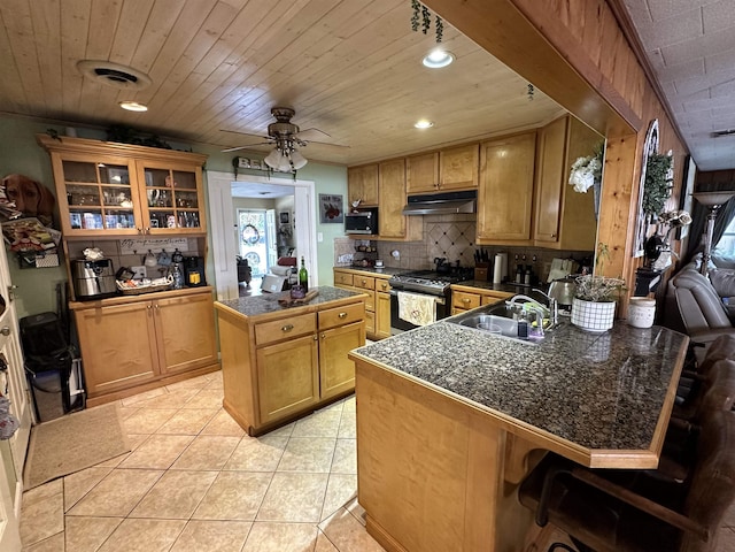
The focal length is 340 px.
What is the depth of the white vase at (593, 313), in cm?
185.4
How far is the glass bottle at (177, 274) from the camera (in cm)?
333.4
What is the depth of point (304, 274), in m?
2.723
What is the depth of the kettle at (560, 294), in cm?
212.1
